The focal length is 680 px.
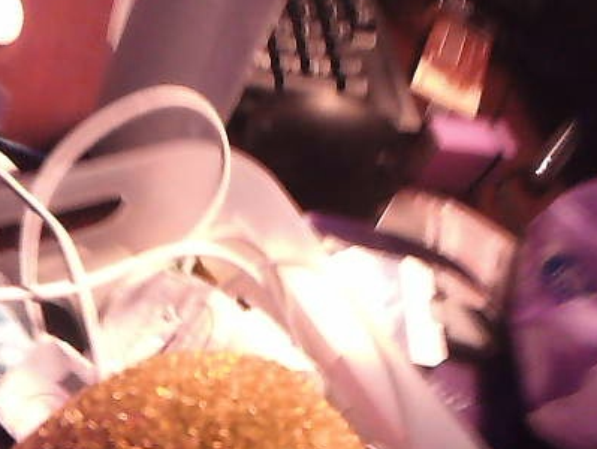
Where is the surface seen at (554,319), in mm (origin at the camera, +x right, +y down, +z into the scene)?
(116, 43, 319)

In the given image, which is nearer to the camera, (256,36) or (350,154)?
(256,36)

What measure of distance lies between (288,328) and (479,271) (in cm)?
17.6

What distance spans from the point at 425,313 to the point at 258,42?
160 millimetres

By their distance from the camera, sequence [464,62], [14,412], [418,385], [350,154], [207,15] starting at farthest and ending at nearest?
[464,62] > [350,154] > [207,15] > [418,385] > [14,412]

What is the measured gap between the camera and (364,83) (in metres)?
0.427

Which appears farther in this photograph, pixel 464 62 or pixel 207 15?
pixel 464 62

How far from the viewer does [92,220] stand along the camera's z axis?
0.249m

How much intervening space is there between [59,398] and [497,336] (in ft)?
0.776

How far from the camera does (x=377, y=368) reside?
0.235 meters

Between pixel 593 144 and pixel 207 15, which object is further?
pixel 593 144

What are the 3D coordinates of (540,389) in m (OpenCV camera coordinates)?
(0.106, 0.073, 0.308)

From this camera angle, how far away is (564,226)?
0.355m

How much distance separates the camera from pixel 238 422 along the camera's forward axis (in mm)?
88

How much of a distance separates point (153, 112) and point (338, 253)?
143 millimetres

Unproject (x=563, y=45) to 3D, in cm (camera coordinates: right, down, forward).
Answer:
(22.3, -15.1, 58.6)

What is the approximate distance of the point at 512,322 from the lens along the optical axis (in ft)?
1.136

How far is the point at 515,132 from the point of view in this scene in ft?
1.733

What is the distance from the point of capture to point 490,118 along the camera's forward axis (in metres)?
0.528

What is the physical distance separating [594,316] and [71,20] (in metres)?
0.332

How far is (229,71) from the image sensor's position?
0.296m

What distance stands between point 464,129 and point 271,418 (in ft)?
1.211

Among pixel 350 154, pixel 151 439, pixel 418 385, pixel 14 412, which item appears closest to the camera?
pixel 151 439
